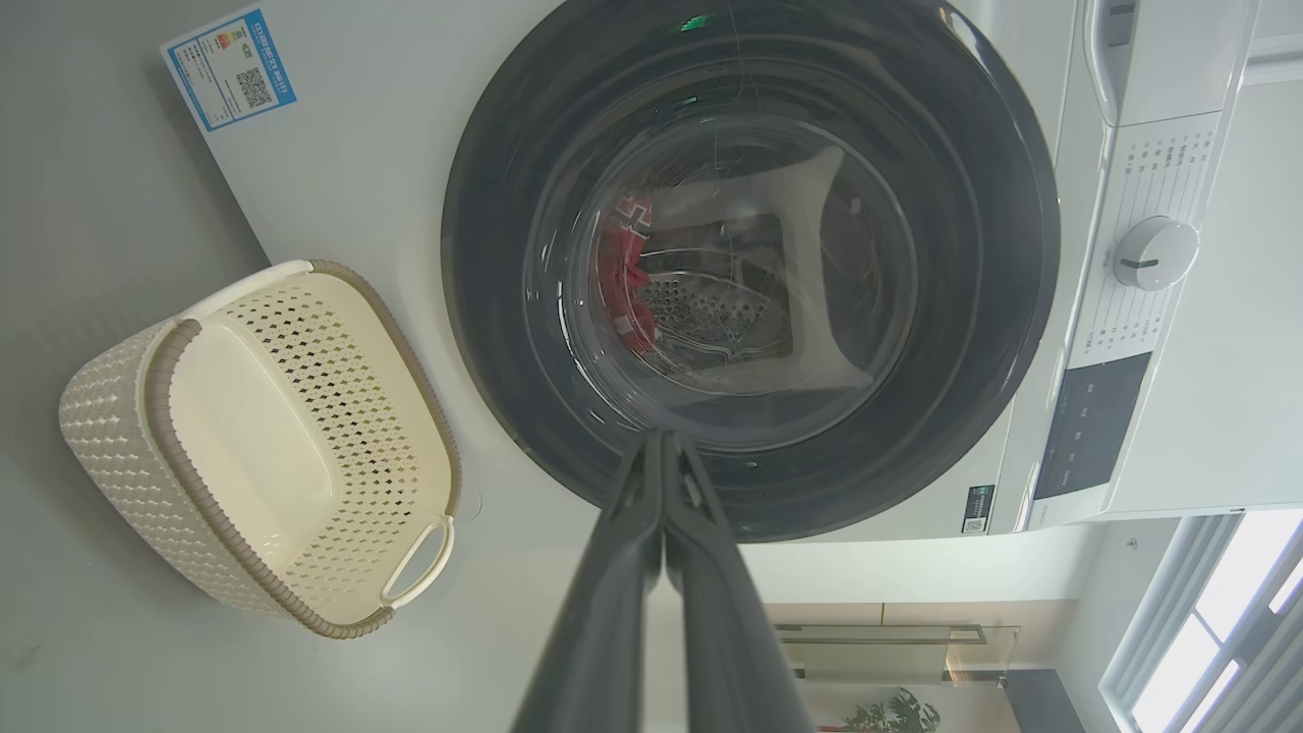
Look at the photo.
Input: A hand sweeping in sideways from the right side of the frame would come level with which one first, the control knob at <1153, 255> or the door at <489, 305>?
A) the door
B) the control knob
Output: B)
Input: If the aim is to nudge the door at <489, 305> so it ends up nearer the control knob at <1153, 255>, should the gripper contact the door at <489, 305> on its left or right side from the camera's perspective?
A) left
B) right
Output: A)
